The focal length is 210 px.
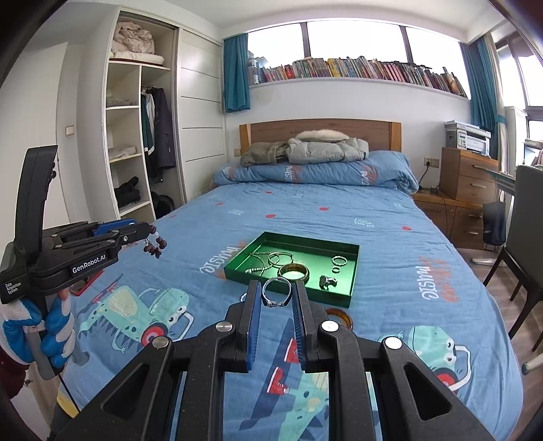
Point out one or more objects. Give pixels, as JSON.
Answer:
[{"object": "thin silver bangle", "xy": [276, 292]}]

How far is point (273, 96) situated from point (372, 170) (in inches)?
48.72

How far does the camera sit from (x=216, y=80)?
173.9 cm

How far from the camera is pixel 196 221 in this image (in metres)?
0.909

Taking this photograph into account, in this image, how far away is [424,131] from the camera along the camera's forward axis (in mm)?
1416

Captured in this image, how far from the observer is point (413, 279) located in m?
0.433

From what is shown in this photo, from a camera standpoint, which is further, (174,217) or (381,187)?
(381,187)

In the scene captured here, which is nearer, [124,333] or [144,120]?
[124,333]

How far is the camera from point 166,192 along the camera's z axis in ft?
5.629

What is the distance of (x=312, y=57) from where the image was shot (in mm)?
1513

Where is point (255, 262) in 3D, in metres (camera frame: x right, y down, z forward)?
(-0.057, 0.083, 0.561)

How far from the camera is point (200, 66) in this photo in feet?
4.805

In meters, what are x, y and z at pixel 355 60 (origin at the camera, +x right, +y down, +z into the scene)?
(0.739, -1.608, 1.374)

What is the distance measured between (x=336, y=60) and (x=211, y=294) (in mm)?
2154

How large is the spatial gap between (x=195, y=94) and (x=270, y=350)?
2.048 m

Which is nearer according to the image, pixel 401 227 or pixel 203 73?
pixel 401 227

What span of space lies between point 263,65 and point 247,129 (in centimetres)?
76.5

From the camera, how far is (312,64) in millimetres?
1528
